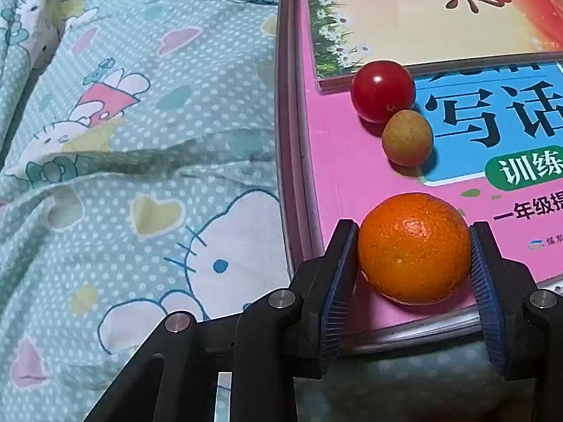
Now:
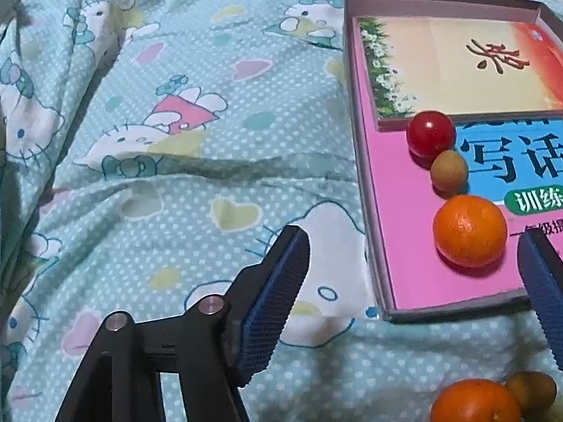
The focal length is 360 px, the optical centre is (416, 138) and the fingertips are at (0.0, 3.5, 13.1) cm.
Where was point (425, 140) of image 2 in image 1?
[374, 100]
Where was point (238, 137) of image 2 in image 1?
[150, 121]
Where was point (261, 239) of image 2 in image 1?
[183, 243]
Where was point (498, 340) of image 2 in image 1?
[479, 373]
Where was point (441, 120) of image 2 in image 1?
[395, 71]
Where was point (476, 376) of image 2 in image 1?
[455, 412]
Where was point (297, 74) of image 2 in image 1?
[229, 38]
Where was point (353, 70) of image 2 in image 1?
[288, 23]
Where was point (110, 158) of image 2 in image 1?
[31, 164]
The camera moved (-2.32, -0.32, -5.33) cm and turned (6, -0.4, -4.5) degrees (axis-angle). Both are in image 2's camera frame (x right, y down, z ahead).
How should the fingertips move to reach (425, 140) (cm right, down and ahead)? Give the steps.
Same point in image 1: (374, 100)
Lens distortion: small
Corrected for the turn = (374, 100) rotated by (-6, 0.4, 4.5) degrees = (378, 135)
Shift in x = 378 − 425 = -47 px
Pixels from centre = 378 − 416 = -38 px
Depth = (focal length × move right − pixels from centre × move ahead) / shift = (360 × (-2.32) − (-38) × (-5.33)) / (-47) = (-835.2 − 202.54) / (-47) = -1037.74 / (-47) = 22.1 cm
Right of the camera = (x − centre x) × depth / focal length = (425 − 416) × 22.1 / 360 = 0.6 cm
Down from the camera = (y − centre y) × depth / focal length = (140 − 138) × 22.1 / 360 = 0.1 cm
Offset = (right, down, depth) − fingertips = (0.6, 0.1, 22.1) − (0.0, 3.5, 13.1) = (0.6, -3.4, 9.0) cm
Is that point where the fingertips would close? no
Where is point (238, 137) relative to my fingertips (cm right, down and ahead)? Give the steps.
Same point in image 1: (150, 121)
Lens distortion: too large to triangulate
Depth ≈ 19.9 cm
Right of the camera ≈ -10.8 cm
Down from the camera ≈ -0.1 cm
Offset = (right, down, depth) − fingertips = (-10.8, -0.1, 19.9) − (0.0, 3.5, 13.1) = (-10.8, -3.6, 6.8) cm
Is that point where the fingertips would close? no
